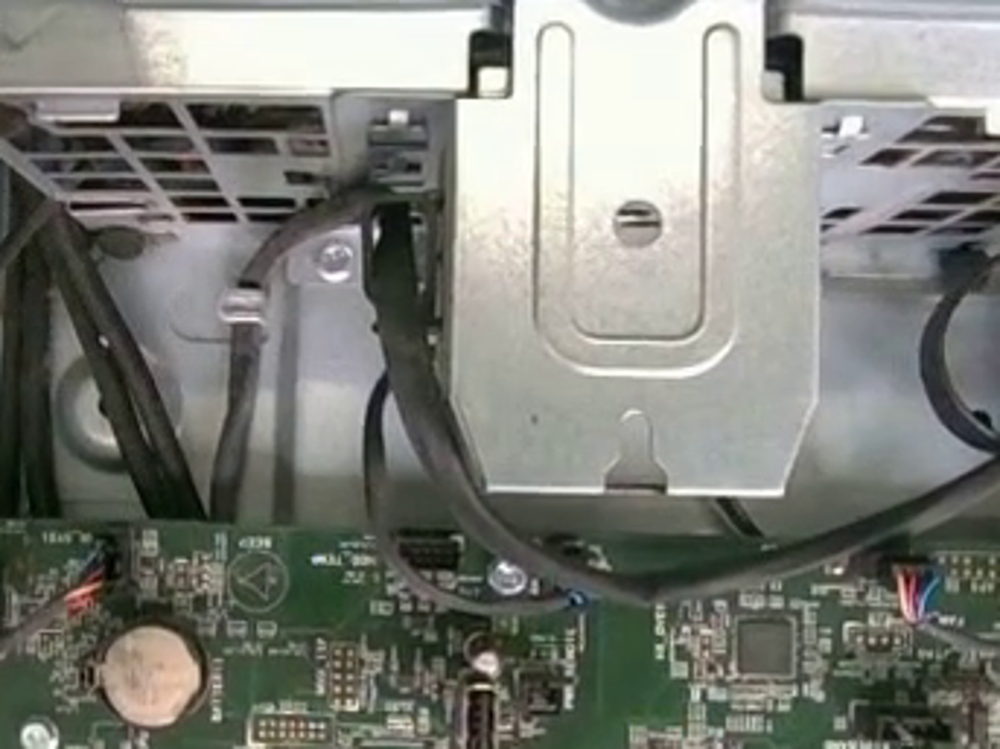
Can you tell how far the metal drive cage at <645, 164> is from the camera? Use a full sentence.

The metal drive cage at <645, 164> lies at roughly 152 millimetres from the camera.

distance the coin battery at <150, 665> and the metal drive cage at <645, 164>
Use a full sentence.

A straight line from the coin battery at <150, 665> to the metal drive cage at <645, 164> would be 136 millimetres long.

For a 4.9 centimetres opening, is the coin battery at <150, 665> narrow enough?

Yep.

